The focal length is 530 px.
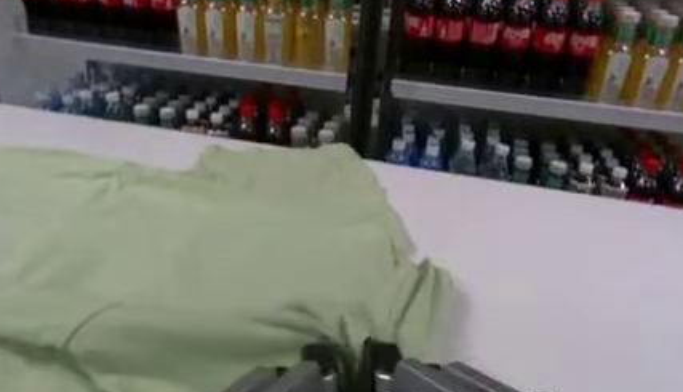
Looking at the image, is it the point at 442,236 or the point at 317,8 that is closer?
the point at 442,236

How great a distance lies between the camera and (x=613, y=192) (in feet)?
4.083

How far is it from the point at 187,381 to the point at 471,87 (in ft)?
3.532

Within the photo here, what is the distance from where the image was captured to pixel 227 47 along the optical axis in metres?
1.319

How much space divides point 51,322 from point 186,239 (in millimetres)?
125

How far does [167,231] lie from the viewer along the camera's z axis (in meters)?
0.412

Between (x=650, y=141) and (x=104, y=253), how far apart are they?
1.370 meters

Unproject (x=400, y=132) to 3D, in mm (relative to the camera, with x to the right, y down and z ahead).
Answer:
(155, -166, 1420)

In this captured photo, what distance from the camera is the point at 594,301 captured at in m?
0.384

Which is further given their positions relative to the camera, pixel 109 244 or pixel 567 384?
pixel 109 244

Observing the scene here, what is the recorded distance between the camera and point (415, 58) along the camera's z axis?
1252 mm

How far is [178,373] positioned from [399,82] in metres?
1.033

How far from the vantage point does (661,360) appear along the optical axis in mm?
332

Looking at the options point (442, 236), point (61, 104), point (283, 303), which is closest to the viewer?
point (283, 303)

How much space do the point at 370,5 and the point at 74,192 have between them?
0.816m

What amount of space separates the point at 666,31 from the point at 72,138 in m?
1.147

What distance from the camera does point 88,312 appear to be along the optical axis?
30.4 cm

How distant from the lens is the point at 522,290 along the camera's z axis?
39.1cm

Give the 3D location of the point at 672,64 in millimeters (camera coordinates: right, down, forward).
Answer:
(704, -277, 1149)

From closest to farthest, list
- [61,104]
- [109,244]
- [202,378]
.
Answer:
[202,378] → [109,244] → [61,104]

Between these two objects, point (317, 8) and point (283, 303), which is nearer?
point (283, 303)

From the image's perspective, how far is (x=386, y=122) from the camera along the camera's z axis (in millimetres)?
1281

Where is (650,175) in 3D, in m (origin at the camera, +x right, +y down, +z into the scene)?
(0.714, -0.047, 1.231)
